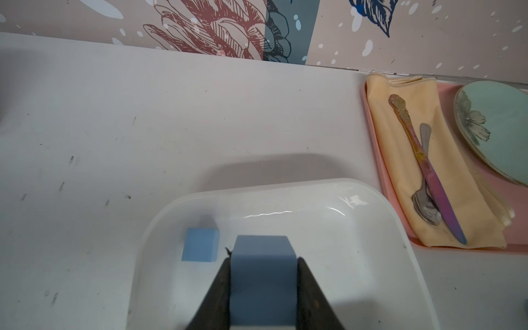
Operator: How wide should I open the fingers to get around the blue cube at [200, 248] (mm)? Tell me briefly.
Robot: In reality, the blue cube at [200, 248] is 34 millimeters wide.
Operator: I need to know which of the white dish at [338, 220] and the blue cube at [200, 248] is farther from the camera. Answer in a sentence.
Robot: From the camera's viewpoint, the farther of the white dish at [338, 220] and the blue cube at [200, 248] is the white dish.
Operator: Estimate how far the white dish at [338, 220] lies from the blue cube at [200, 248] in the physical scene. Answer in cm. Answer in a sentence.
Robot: The distance from the blue cube at [200, 248] to the white dish at [338, 220] is 17.0 centimeters.
